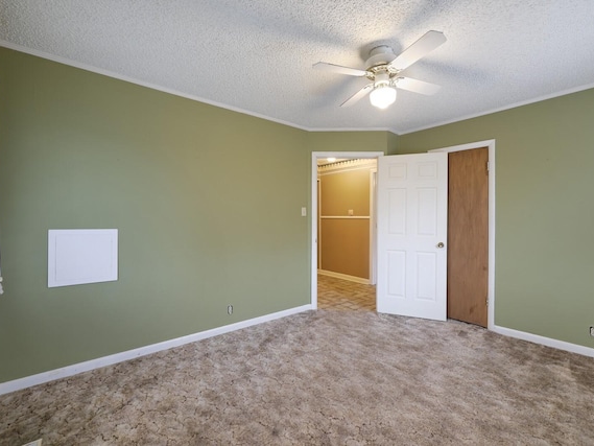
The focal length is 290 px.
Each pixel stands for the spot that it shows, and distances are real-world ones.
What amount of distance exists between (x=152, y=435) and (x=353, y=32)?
9.06ft

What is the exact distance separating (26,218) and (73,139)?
2.26 ft

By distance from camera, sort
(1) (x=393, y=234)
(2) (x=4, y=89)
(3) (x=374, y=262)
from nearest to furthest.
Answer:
(2) (x=4, y=89) < (1) (x=393, y=234) < (3) (x=374, y=262)

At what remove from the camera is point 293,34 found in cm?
196

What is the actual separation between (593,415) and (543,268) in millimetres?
1433

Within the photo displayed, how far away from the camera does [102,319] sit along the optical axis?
251 centimetres

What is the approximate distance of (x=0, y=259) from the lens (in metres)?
2.12

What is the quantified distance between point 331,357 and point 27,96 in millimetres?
3157

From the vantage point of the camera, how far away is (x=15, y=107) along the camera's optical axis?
7.17 feet

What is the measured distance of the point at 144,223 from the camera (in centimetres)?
272

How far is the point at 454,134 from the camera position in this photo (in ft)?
11.6

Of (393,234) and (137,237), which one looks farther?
(393,234)

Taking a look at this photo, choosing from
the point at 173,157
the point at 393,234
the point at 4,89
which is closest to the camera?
the point at 4,89

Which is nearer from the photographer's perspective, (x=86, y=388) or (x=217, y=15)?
(x=217, y=15)

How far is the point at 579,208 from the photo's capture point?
8.52 feet

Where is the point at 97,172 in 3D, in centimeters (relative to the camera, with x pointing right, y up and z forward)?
(-165, 42, 249)

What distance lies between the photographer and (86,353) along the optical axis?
244cm

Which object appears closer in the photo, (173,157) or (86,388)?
(86,388)

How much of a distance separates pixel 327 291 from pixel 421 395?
3005 mm

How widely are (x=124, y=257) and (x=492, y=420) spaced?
300cm

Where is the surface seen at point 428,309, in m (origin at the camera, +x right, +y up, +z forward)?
(1.66, -1.09, 3.59)

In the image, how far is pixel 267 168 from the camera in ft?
11.8

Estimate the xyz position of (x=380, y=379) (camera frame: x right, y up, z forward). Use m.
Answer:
(0.65, -1.21, 2.23)
